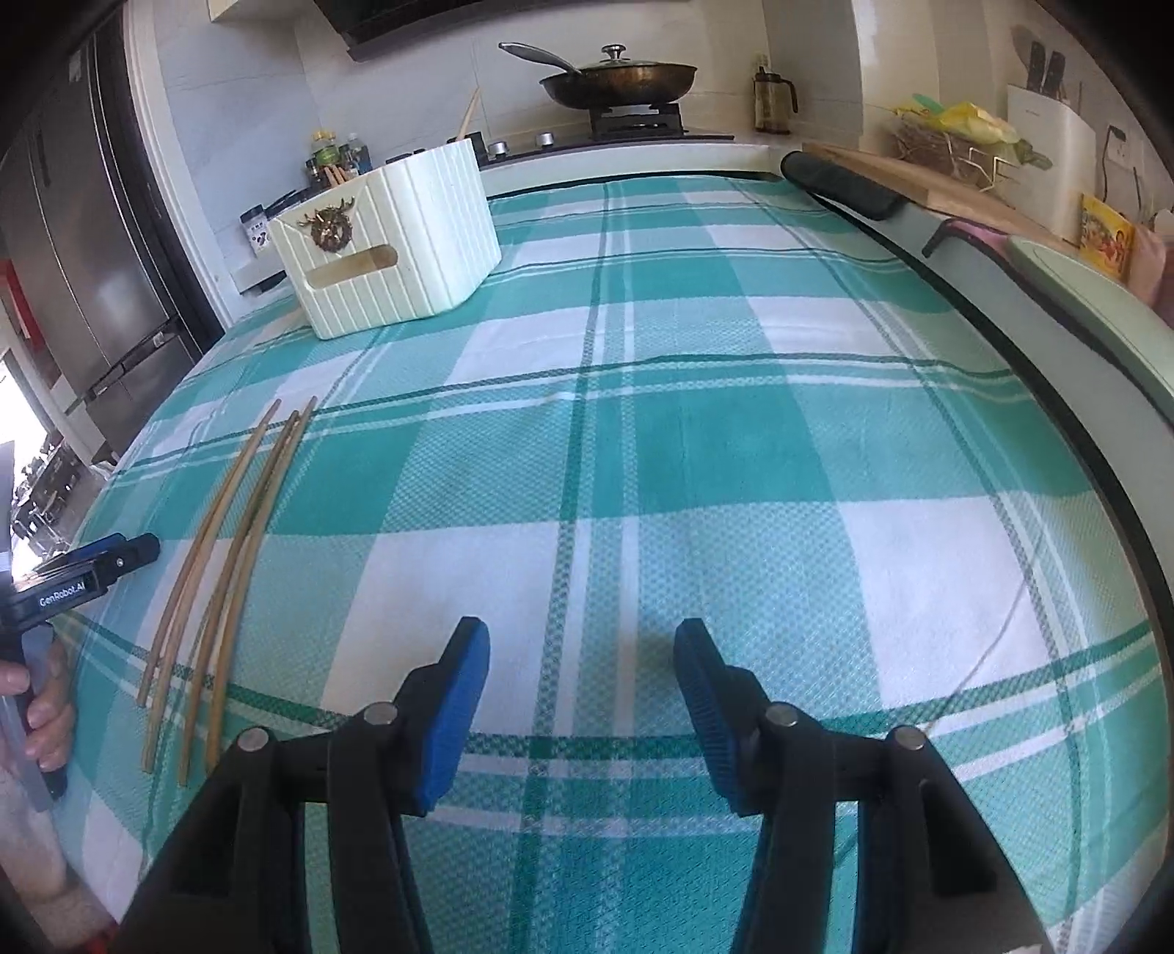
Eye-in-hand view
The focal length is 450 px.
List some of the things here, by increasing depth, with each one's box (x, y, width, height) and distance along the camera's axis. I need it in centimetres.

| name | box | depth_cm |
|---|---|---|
| wooden chopstick | [177, 410, 122, 377] | 14.8 |
| wooden chopstick | [205, 397, 112, 376] | 17.4 |
| white plastic basket | [271, 140, 230, 198] | 25.5 |
| seasoning bottle | [239, 205, 30, 50] | 60.2 |
| gas stove | [478, 103, 256, 64] | 62.9 |
| seasoning bottle | [346, 133, 27, 41] | 83.4 |

